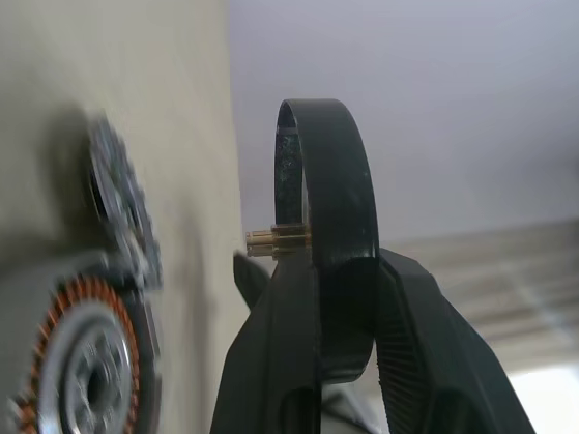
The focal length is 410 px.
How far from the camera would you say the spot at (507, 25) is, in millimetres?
It's roughly 882 mm from the lens.
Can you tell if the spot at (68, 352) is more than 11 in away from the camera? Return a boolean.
false
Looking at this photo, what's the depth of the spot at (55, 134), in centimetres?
Looks like 16.6 cm.
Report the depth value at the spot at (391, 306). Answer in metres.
The spot at (391, 306) sits about 0.074 m away.
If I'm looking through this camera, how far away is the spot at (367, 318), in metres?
0.087 m or so.
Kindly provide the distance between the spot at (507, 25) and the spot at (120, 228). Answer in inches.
The distance is about 38.9 in.
